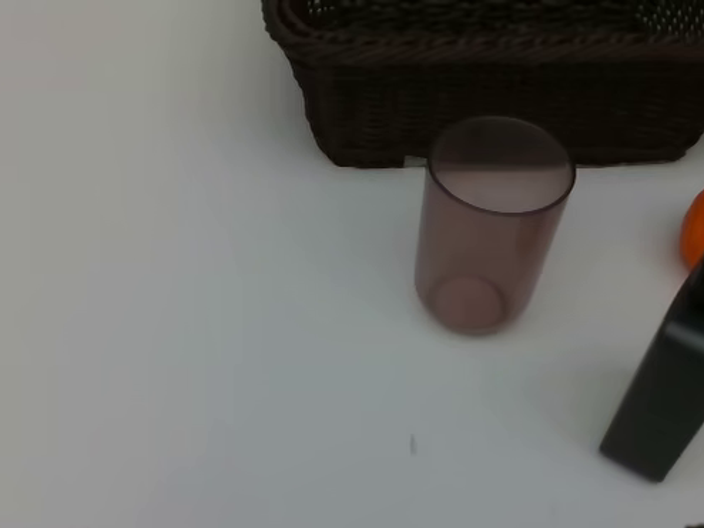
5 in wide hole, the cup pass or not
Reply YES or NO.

YES

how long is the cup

4.3 in

